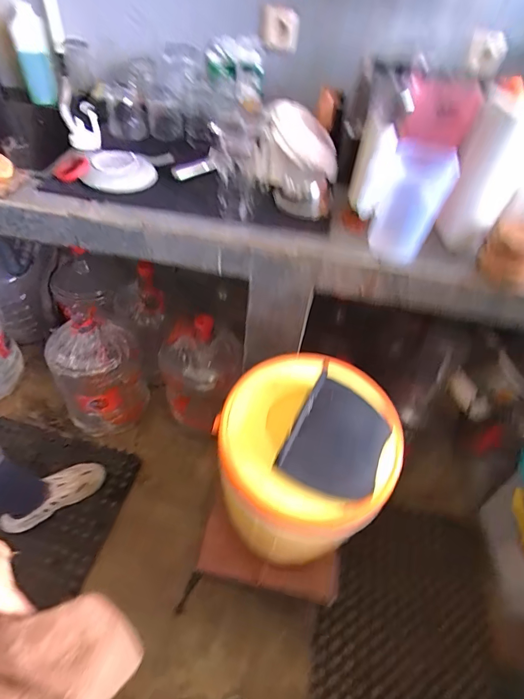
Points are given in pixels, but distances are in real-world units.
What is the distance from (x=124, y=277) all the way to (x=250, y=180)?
0.77 m

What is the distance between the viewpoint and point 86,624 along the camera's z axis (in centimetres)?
36.5

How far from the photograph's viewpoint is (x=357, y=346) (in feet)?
4.08

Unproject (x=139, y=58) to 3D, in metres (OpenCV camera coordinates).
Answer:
(-0.336, -0.799, 1.075)

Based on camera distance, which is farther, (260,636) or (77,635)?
(260,636)

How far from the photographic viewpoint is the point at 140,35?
1096 millimetres

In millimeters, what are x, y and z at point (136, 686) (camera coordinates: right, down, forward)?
(-325, 874, 1016)

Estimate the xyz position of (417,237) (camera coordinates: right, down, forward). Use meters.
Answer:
(0.315, -0.227, 0.790)

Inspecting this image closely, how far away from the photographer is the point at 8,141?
1.17 meters

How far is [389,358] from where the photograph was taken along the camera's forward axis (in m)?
1.22

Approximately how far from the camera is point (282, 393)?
0.69 meters

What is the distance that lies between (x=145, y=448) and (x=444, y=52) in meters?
1.51

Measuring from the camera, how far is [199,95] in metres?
0.98

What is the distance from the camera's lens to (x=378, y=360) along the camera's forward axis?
4.059 feet

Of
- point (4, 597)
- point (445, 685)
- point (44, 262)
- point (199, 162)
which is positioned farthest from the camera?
point (44, 262)

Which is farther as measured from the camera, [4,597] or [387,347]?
[387,347]

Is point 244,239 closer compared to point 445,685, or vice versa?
point 244,239

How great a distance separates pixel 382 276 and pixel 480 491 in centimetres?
100.0

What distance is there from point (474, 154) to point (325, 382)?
0.50 m

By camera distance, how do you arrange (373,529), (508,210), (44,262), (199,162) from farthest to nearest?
(44,262), (373,529), (199,162), (508,210)

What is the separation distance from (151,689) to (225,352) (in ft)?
3.05

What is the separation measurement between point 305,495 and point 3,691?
15.09 inches

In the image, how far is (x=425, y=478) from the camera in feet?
4.73
